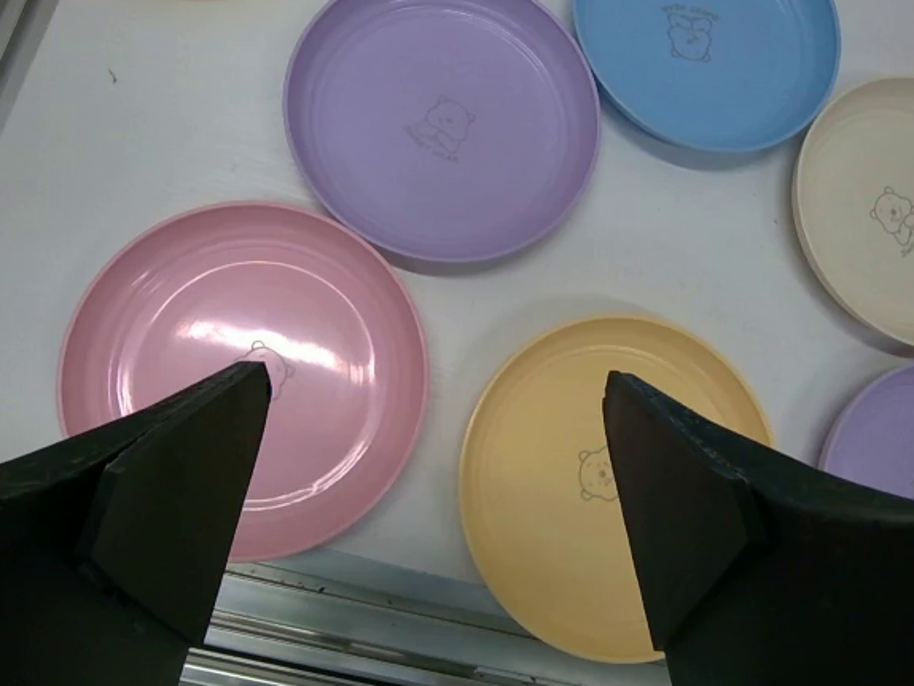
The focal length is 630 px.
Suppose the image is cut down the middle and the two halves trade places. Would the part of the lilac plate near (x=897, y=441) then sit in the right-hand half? no
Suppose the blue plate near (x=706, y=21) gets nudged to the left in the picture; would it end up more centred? yes
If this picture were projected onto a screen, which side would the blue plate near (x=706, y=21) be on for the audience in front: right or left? right
